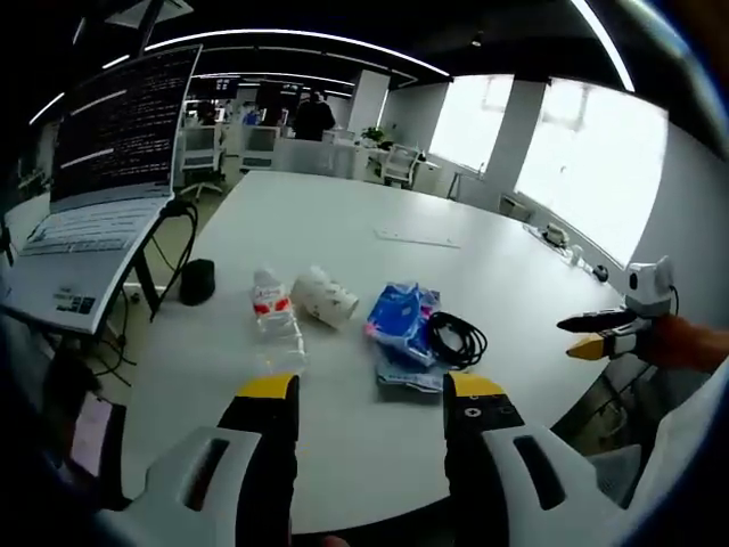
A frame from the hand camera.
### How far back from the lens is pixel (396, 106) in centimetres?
541

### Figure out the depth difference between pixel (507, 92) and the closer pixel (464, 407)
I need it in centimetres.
236

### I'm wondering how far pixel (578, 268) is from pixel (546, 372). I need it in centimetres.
124

